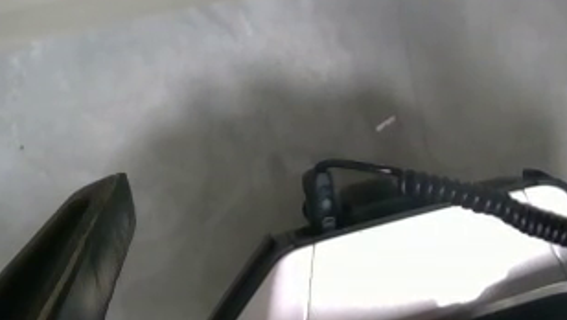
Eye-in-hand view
Camera-wise, the point at (218, 68) or the point at (542, 245), which is closer?
(A) the point at (218, 68) (B) the point at (542, 245)
B
Camera-wise, the point at (416, 262) or the point at (13, 162), which is closer?
(A) the point at (416, 262) (B) the point at (13, 162)
A
Camera-wise, the point at (527, 306) or the point at (389, 26), which is closer?
(A) the point at (389, 26) (B) the point at (527, 306)
B
What's the distance from my viewpoint to the point at (100, 6)?
(A) 80.9 centimetres (B) 14.2 centimetres (C) 45.3 centimetres (D) 25.4 centimetres
C
Distance from the point at (389, 26) to the point at (100, 6)?
(A) 36.1 centimetres (B) 20.3 centimetres
A
What's the distance between the point at (13, 162) and the point at (542, 245)?
(A) 54.8 centimetres (B) 106.2 centimetres
A
how far the point at (218, 68) from the point at (416, 262)
(A) 33.4 centimetres (B) 81.9 centimetres (C) 128.2 centimetres (D) 52.3 centimetres
A
